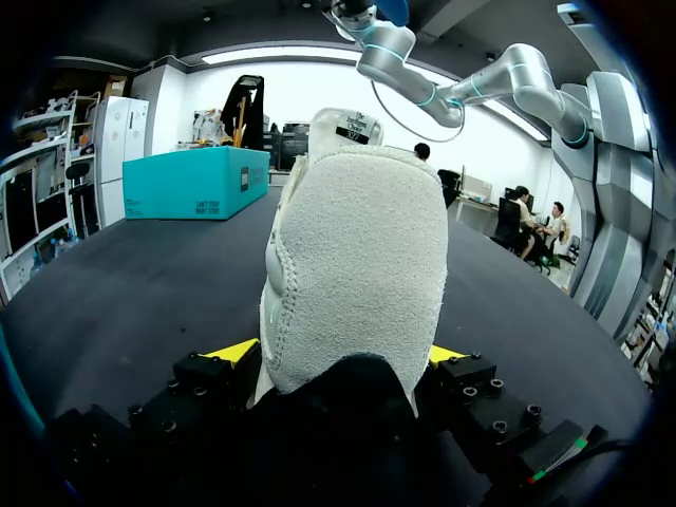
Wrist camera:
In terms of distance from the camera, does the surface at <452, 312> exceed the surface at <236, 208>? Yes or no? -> no
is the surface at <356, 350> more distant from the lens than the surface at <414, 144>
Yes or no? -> no
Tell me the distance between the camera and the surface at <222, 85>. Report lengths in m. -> 2.29 meters
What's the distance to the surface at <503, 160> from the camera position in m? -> 2.88 meters
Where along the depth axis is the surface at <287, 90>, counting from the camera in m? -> 2.41 meters
